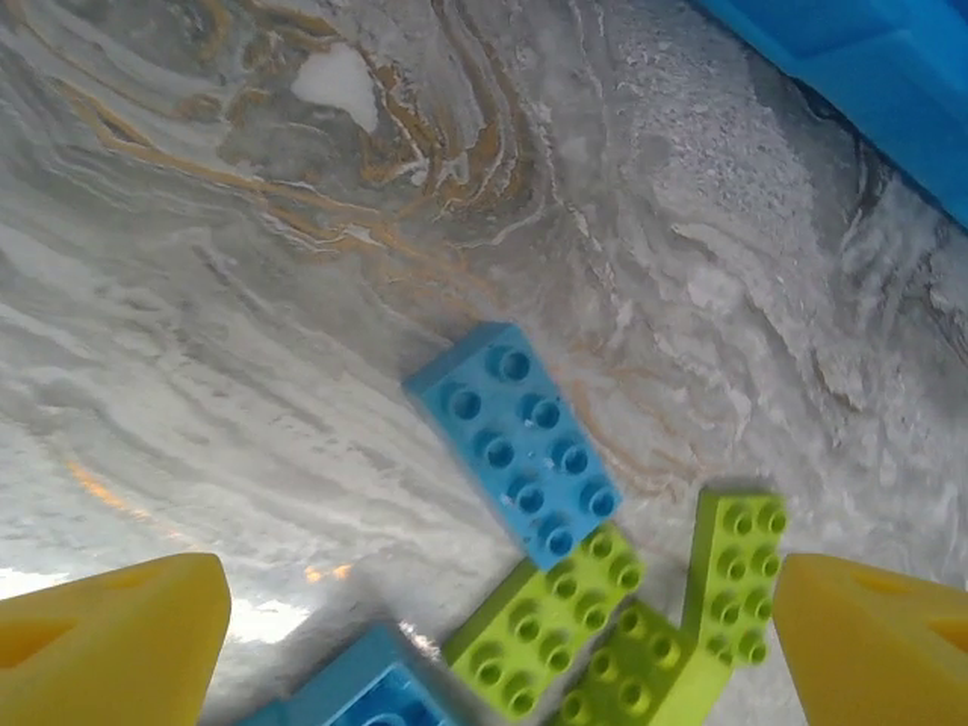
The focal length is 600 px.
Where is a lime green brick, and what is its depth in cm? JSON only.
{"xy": [522, 639], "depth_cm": 17.2}
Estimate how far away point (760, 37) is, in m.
0.166
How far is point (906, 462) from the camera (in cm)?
25.3
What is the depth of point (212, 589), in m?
0.090
